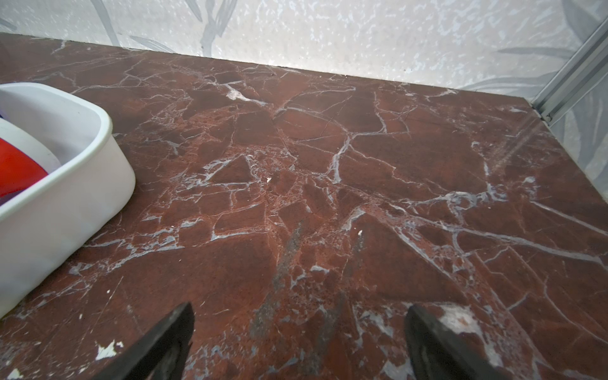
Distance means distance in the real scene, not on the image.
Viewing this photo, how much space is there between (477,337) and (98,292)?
27.1 cm

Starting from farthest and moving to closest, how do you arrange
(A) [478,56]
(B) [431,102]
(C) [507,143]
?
(A) [478,56], (B) [431,102], (C) [507,143]

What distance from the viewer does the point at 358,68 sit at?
0.39m

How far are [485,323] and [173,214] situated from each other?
0.857 ft

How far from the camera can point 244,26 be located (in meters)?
0.38

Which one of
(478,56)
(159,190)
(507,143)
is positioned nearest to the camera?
(159,190)

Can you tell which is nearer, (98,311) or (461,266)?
(98,311)

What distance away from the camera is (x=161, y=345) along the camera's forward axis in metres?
0.07

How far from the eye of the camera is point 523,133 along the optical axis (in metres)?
0.28

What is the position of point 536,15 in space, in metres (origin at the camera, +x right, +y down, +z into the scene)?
(0.338, -0.230, 0.301)

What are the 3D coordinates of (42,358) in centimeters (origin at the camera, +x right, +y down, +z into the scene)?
(-15.9, 9.8, 13.4)

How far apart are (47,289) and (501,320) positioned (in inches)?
13.04

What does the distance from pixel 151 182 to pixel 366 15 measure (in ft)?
1.25

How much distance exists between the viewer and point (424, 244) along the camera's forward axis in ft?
0.61

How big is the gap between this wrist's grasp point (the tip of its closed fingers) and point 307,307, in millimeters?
67

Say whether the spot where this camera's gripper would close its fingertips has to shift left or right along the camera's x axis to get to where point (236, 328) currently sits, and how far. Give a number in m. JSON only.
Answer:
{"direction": "left", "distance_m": 0.042}

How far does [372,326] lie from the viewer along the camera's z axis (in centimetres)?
14.9

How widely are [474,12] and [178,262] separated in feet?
1.59

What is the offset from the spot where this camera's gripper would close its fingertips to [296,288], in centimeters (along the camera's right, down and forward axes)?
(-0.1, 1.9, 6.7)

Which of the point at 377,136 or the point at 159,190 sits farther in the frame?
the point at 377,136

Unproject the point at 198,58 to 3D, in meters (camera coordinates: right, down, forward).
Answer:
(-0.178, -0.224, 0.388)

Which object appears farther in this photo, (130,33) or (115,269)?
(130,33)

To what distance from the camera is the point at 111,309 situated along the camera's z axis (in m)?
0.15

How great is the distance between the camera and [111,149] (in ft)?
0.56

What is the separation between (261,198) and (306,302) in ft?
0.32

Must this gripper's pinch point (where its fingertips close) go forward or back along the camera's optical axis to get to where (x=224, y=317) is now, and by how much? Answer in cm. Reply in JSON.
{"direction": "forward", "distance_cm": 5.5}

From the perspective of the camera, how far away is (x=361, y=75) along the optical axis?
0.40 meters
